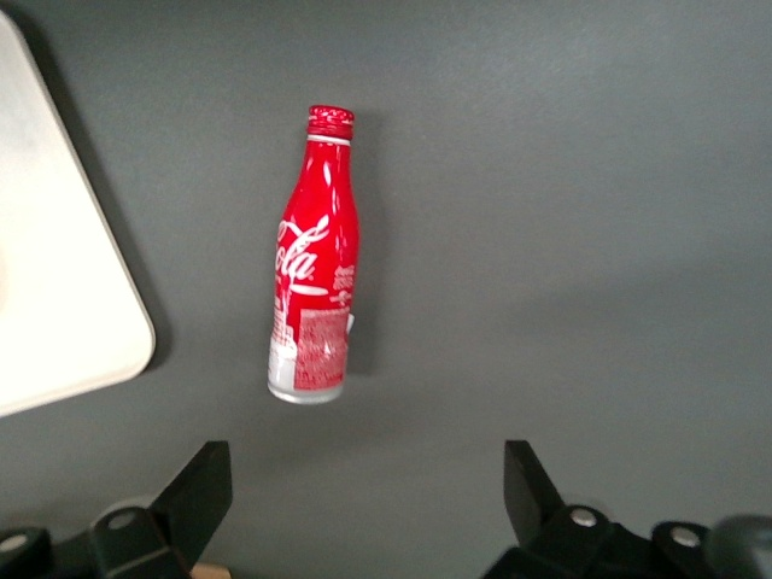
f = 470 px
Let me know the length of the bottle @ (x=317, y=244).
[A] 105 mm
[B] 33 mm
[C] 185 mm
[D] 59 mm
[C]

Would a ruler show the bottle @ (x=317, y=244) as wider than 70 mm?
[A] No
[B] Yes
[A]

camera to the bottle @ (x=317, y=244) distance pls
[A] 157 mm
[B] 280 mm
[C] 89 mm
[B]

